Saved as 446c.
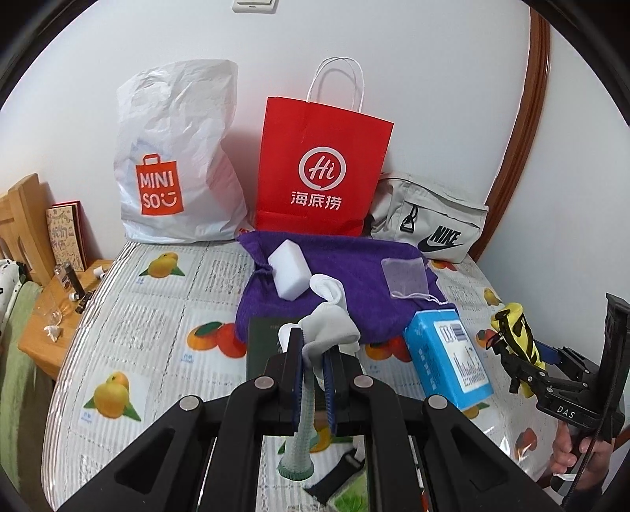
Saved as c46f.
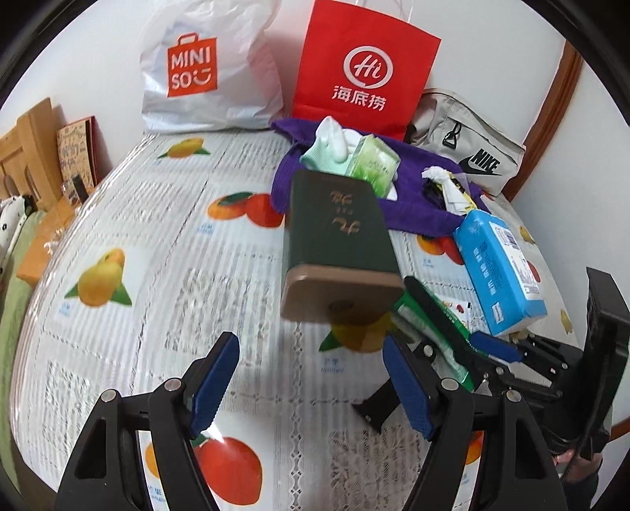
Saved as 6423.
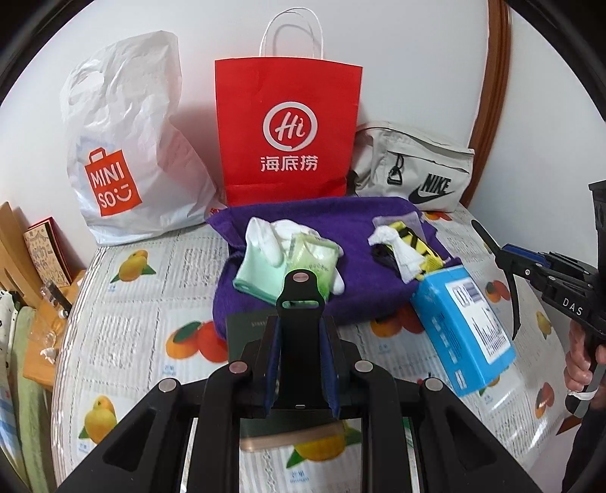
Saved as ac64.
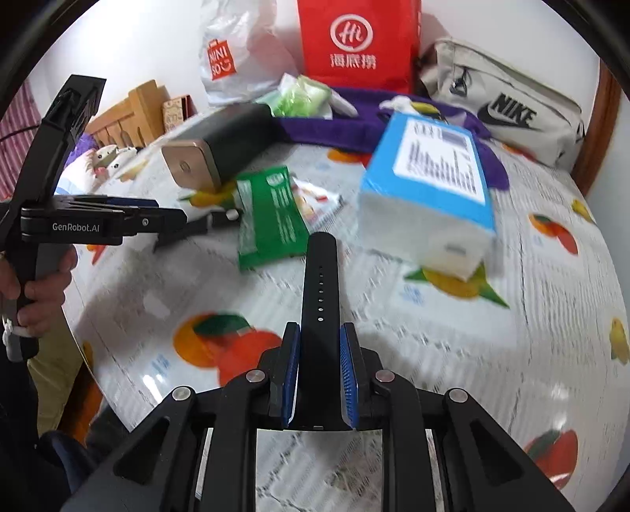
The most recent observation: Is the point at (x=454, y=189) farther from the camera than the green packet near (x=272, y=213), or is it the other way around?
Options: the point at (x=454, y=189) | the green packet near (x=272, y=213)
the green packet near (x=272, y=213)
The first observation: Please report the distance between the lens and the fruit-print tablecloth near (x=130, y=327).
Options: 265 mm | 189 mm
265 mm
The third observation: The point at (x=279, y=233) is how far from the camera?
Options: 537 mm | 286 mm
286 mm
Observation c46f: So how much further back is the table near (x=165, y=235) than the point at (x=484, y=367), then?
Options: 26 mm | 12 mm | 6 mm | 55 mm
55 mm
